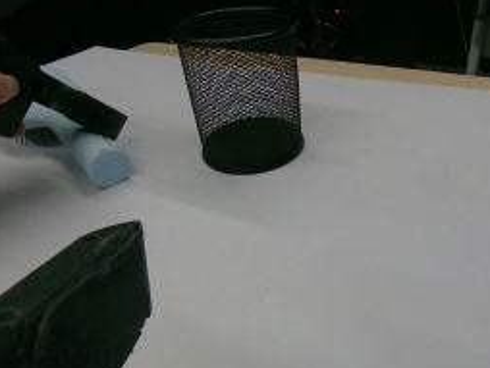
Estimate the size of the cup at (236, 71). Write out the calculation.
Real size ≈ 12.5 cm
Opposite edges: (232, 8), (243, 173)
Size in pixels = √((243 - 232)² + (173 - 8)²) = 165 px
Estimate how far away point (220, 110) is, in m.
0.285
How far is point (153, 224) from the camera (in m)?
0.273
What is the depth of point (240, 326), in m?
0.205
